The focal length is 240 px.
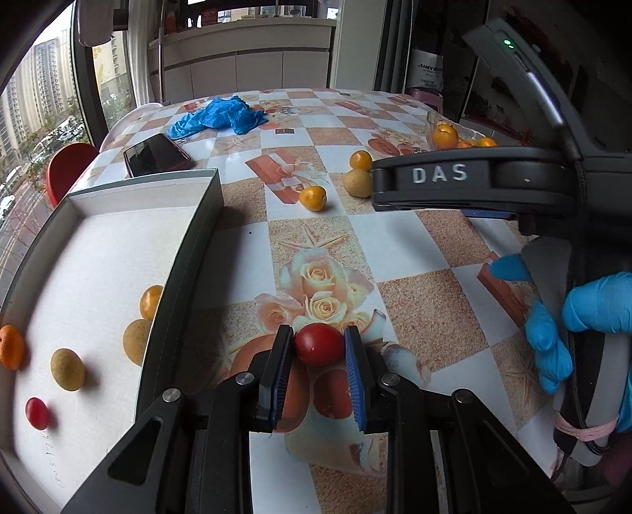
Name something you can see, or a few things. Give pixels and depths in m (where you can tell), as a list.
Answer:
- red chair (69,166)
- white box (119,253): 0.149 m
- red cherry tomato (319,344): 0.109 m

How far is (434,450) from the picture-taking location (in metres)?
0.09

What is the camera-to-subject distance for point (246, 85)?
3.750 feet

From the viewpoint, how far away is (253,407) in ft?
0.22

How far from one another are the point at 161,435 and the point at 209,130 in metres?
0.38

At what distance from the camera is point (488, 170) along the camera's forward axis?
0.205ft

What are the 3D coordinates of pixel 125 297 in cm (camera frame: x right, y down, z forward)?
(-13.2, 1.8, 12.8)

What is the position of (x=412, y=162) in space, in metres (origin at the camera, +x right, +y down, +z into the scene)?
(0.038, -0.044, 0.088)

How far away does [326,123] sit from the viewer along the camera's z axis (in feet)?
1.06

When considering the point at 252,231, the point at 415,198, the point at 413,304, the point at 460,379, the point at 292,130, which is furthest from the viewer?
the point at 292,130

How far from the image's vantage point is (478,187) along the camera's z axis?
2.63 inches

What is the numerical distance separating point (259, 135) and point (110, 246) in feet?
0.74

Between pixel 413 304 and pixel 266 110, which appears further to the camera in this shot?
pixel 266 110

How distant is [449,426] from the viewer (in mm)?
57

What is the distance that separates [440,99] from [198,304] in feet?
6.38

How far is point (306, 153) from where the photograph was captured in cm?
25.3

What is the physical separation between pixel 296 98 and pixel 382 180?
462 mm

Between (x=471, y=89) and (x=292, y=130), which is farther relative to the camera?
(x=471, y=89)
